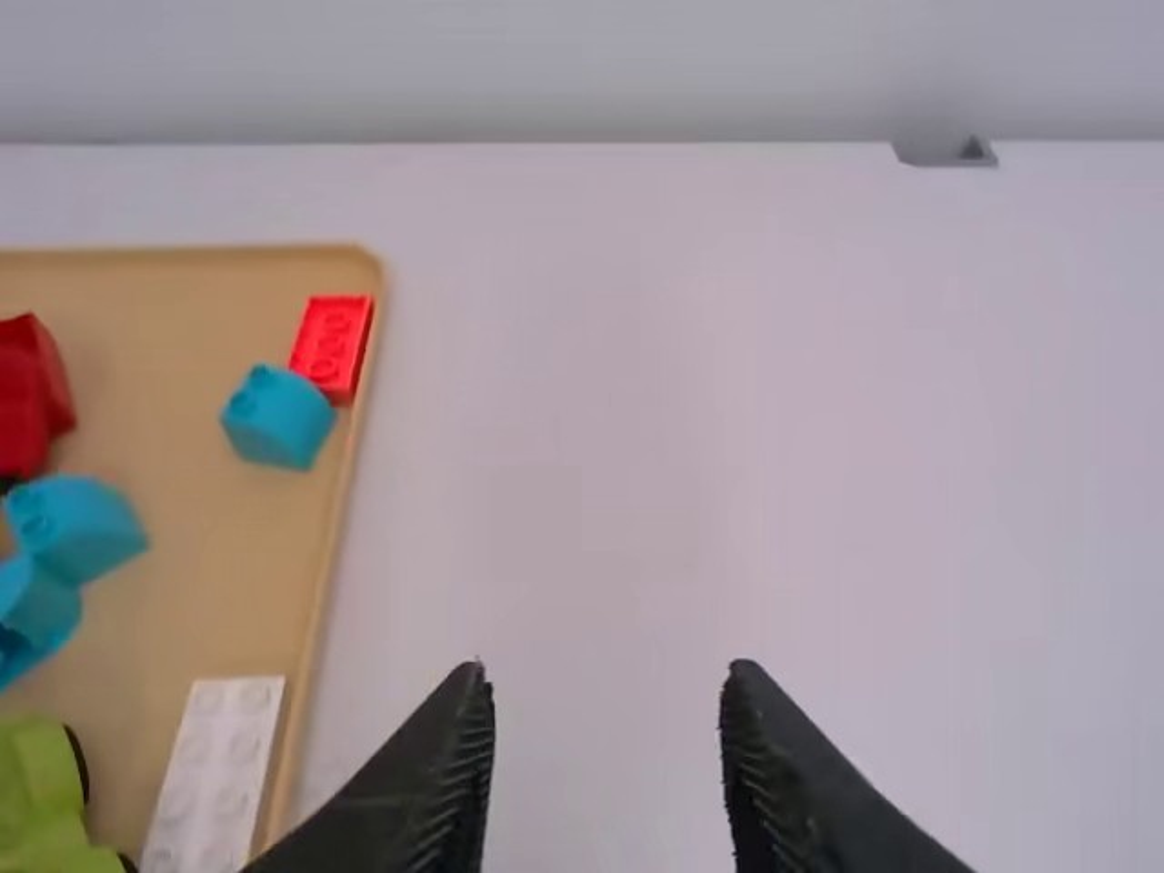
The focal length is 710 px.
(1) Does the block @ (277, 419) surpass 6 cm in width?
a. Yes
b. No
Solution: b
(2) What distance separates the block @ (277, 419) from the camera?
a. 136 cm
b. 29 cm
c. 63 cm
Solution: b
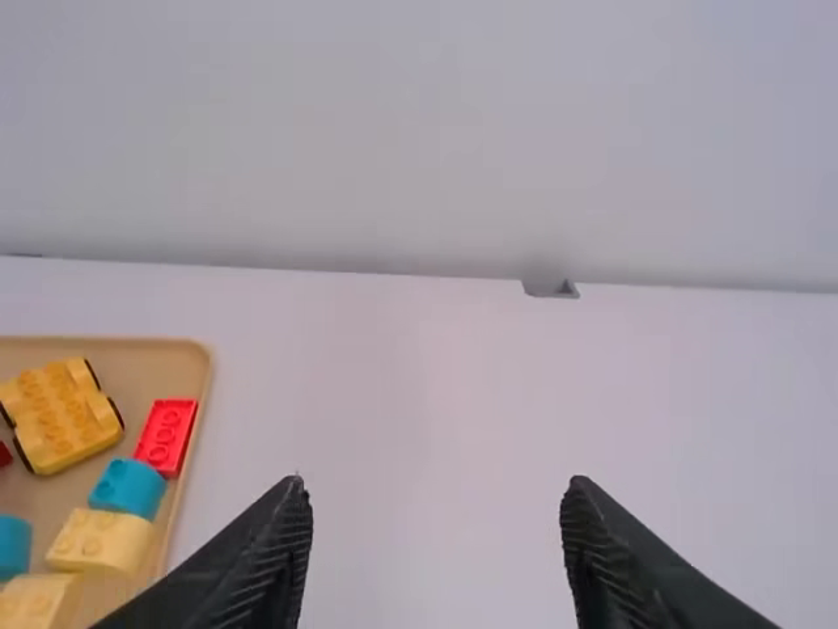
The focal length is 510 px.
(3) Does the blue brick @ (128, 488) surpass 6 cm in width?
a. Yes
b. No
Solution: b
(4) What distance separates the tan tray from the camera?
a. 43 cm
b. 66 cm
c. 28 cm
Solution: a
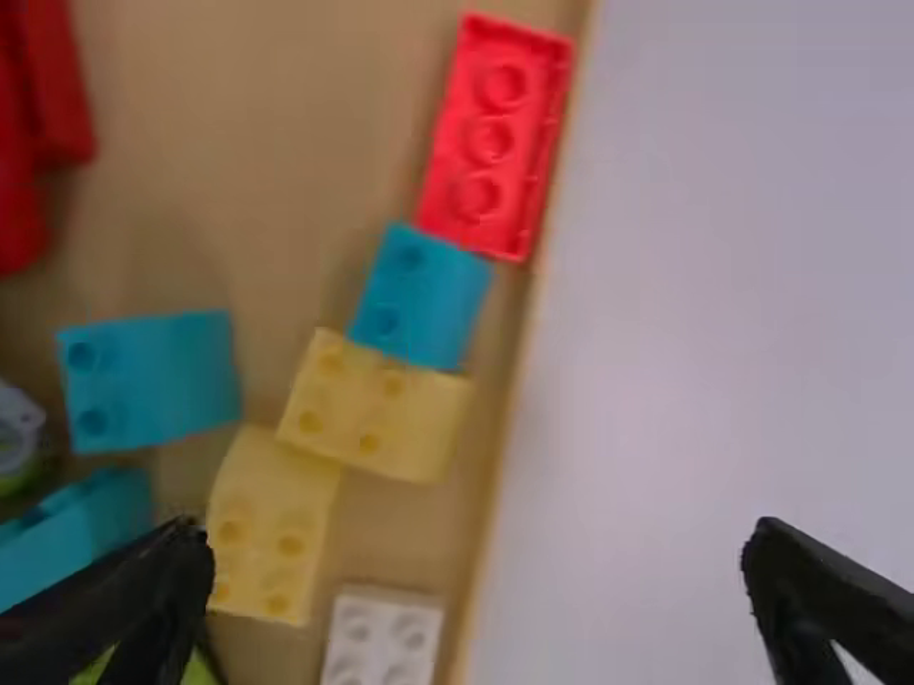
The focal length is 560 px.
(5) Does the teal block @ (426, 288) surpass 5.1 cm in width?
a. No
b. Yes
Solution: a
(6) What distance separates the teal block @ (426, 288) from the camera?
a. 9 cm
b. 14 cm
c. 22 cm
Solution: b
